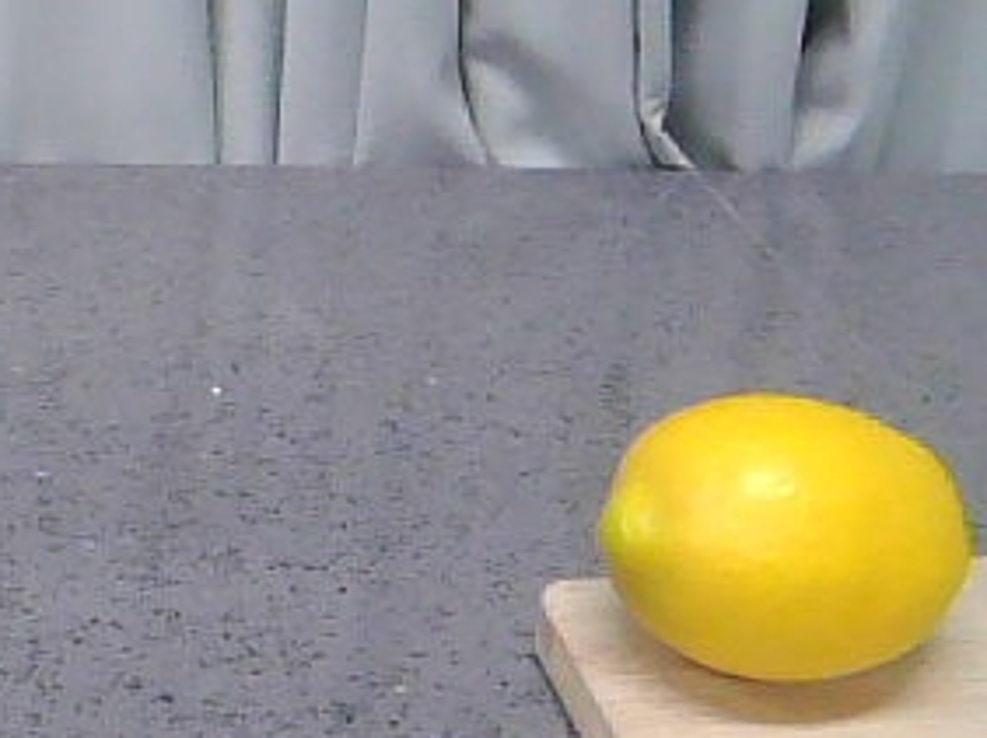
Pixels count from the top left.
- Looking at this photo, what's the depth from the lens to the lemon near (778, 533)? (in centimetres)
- Maybe 36.2cm.
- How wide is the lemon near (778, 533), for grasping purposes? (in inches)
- Roughly 3.0in.
